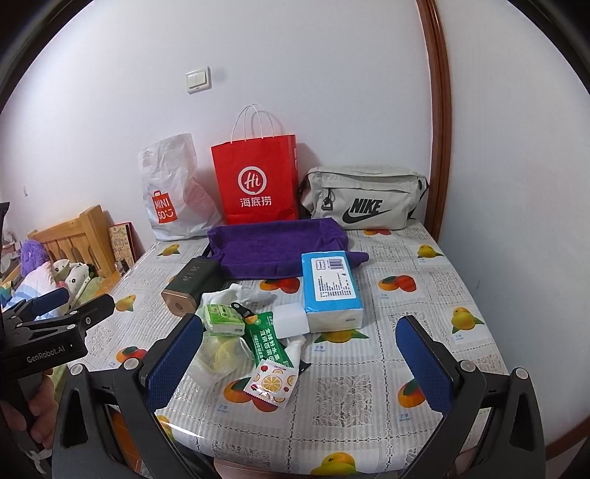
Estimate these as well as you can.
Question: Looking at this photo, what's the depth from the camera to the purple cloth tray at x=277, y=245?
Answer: About 59.6 centimeters.

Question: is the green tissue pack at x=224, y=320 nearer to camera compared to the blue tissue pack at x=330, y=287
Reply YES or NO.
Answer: YES.

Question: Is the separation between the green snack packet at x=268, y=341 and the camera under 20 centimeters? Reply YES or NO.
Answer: NO.

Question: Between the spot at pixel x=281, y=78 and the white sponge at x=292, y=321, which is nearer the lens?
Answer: The white sponge at x=292, y=321.

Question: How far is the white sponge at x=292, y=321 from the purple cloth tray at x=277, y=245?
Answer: About 30.8 centimeters.

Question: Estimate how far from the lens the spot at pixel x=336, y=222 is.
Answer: About 61.4 centimeters.

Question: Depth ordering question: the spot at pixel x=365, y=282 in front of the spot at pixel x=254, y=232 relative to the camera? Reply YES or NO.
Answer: YES.

